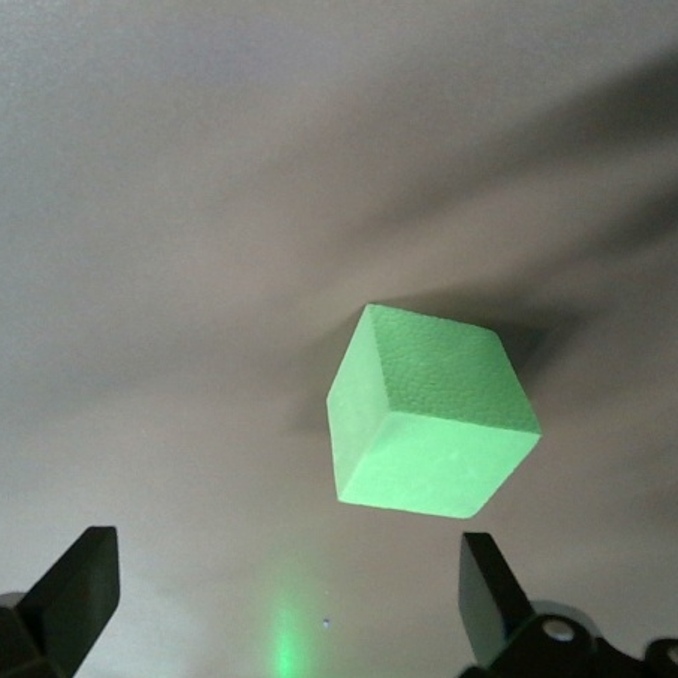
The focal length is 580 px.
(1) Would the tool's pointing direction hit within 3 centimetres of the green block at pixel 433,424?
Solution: no
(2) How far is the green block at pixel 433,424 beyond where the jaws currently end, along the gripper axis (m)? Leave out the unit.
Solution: 0.041
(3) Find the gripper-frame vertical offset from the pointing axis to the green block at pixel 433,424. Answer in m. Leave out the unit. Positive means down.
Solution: -0.030
